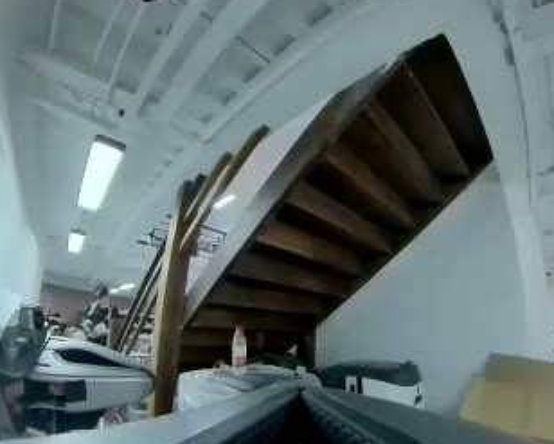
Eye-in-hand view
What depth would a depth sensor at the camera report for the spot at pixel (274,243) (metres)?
1.50
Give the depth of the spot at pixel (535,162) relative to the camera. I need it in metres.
1.37
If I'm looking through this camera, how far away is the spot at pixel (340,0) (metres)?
0.99
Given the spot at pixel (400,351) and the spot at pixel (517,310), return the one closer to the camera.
spot at pixel (517,310)
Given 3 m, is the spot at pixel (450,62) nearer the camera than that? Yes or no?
Yes.
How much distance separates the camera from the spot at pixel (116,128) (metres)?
1.44
